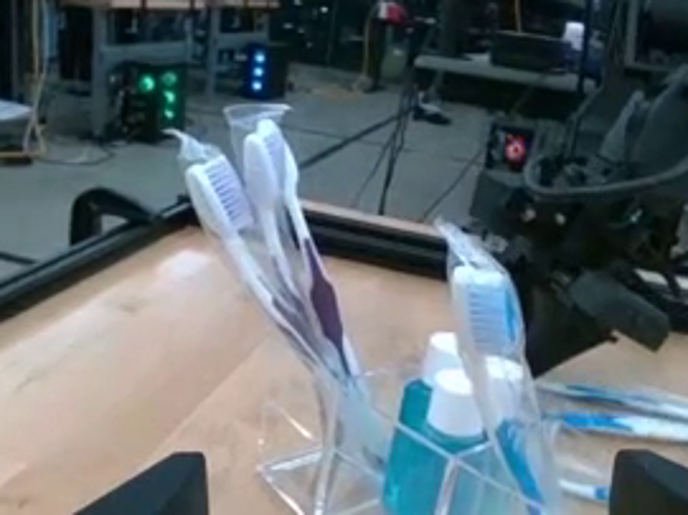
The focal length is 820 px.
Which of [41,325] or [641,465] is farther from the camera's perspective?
[41,325]

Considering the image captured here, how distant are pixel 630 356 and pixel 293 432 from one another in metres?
0.290

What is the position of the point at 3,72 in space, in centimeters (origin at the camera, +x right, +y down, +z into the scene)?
(-152.3, -82.1, 372.6)

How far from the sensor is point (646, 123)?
1.407 feet

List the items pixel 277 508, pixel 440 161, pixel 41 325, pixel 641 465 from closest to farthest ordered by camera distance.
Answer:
pixel 641 465, pixel 277 508, pixel 41 325, pixel 440 161

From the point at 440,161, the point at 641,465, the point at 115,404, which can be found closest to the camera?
the point at 641,465

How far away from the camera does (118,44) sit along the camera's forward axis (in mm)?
3859

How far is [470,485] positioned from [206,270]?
37.1cm

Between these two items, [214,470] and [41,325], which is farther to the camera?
[41,325]

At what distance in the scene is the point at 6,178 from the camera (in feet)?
10.602

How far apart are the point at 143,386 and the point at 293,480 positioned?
119 mm

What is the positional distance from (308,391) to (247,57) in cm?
388.0

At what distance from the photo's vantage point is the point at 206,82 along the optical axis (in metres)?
4.139

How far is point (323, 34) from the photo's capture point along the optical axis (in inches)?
164.52

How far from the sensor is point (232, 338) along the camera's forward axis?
1.803ft

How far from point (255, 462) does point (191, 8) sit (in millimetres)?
3409

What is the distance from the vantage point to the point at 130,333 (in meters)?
0.535

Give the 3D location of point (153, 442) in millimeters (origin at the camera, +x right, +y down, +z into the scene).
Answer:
(-99, 97, 420)

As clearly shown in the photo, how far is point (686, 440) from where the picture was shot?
0.492 meters

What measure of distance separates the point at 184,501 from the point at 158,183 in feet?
11.193

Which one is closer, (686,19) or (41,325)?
(686,19)

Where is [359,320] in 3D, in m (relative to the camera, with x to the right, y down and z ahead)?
(0.011, 0.048, 0.606)

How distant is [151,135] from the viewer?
3.910 m
